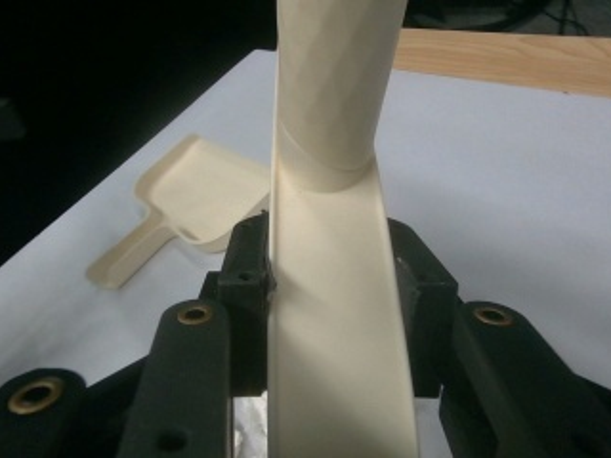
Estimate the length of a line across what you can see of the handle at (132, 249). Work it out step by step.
Actual span ≈ 8.1 cm
Opposite edges: (97, 283), (162, 222)
Span in the image = √((162 - 97)² + (283 - 222)²) = 89 px
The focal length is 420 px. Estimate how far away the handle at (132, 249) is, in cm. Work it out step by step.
Depth = focal length · actual span / span in the image = 420 · 8.1 / 89 = 38.2 cm
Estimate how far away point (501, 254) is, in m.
0.24
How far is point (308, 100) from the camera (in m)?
0.08
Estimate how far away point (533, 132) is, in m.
0.29
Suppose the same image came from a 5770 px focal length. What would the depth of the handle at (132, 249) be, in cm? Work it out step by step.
Depth = focal length · actual span / span in the image = 5770 · 8.1 / 89 = 525.1 cm
